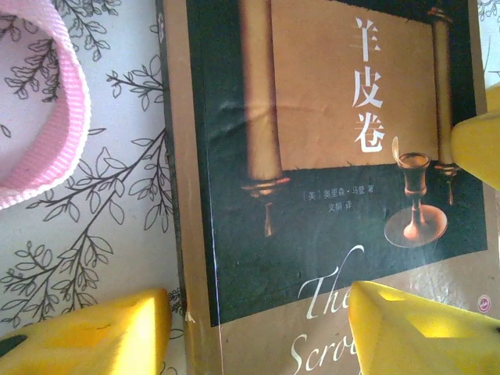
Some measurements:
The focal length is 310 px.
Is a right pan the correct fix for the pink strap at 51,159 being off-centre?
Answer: No.
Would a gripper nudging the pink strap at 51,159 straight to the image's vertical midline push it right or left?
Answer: Right.
